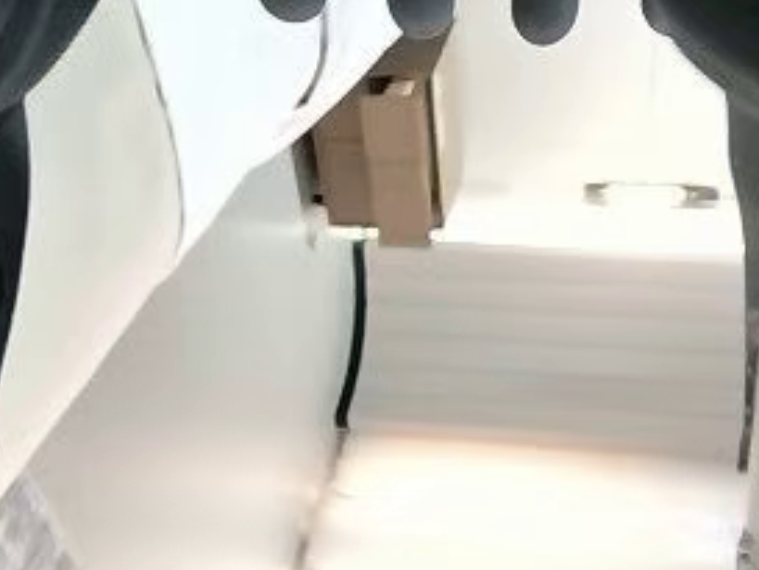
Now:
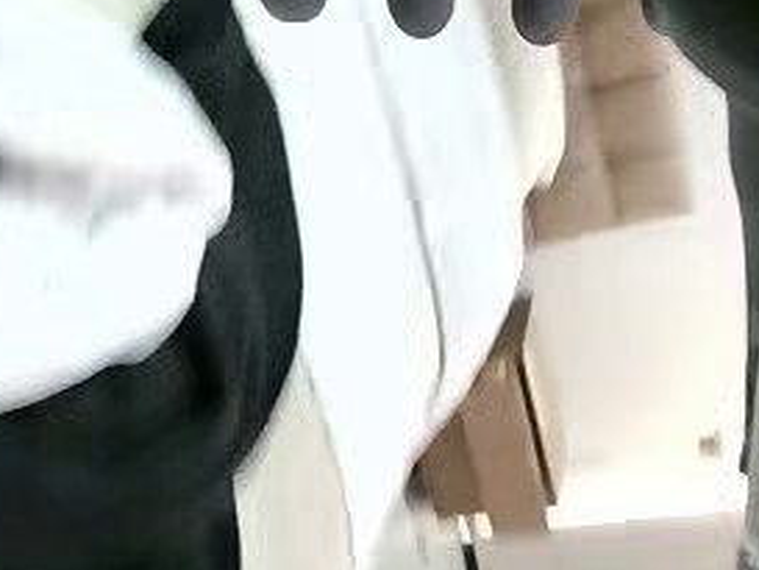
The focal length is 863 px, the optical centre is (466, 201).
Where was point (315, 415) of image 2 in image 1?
[146, 70]
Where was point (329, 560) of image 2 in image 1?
[152, 212]
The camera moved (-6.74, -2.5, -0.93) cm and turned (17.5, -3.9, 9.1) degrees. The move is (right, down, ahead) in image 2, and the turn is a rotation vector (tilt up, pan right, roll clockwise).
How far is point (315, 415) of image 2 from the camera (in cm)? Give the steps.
Match in image 1: (146, 70)
Lens distortion: small
Corrected for the turn = (146, 70) rotated by (-17.5, 3.9, -9.1) degrees = (213, 382)
Disparity in x = 213 - 315 = -102 px
Pixels from centre = 213 - 466 = -253 px
Depth = (focal length × move right - pixels from centre × move ahead) / disparity = (863 × (-6.74) - (-253) × (-0.93)) / (-102) = (-5816.62 - 235.29) / (-102) = -6051.91 / (-102) = 59.3 cm
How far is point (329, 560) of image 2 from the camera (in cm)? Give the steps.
Match in image 1: (152, 212)
Lens distortion: small
Corrected for the turn = (152, 212) rotated by (-17.5, 3.9, -9.1) degrees = (228, 529)
Disparity in x = 228 - 329 = -101 px
Pixels from centre = 228 - 466 = -238 px
Depth = (focal length × move right - pixels from centre × move ahead) / disparity = (863 × (-6.74) - (-238) × (-0.93)) / (-101) = (-5816.62 - 221.34) / (-101) = -6037.96 / (-101) = 59.8 cm
